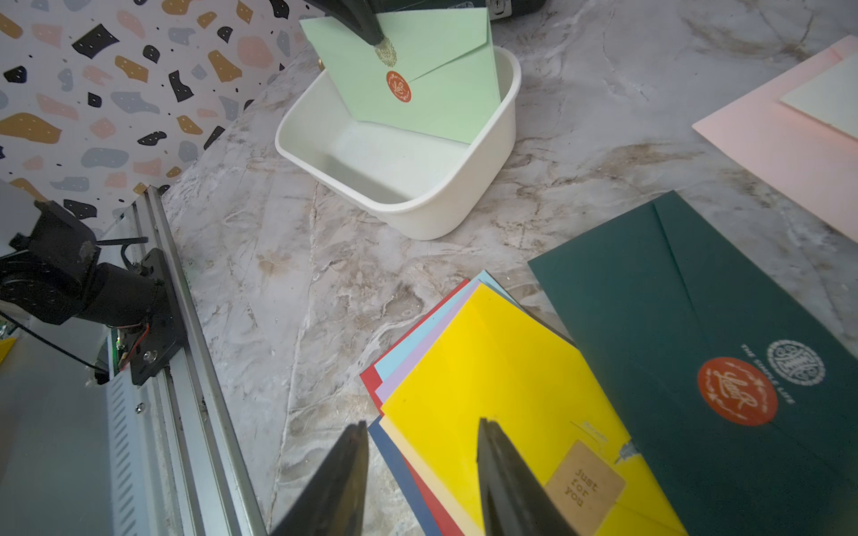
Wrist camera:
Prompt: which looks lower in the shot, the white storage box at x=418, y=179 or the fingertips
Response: The fingertips.

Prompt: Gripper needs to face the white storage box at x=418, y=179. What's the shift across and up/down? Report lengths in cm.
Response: 0.7cm to the left, 2.5cm up.

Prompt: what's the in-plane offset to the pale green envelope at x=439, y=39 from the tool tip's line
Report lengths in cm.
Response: 1.0cm to the right, 12.8cm up.

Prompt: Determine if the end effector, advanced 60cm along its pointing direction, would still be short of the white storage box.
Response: Nope.

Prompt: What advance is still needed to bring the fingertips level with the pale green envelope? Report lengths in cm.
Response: Approx. 20.3cm.

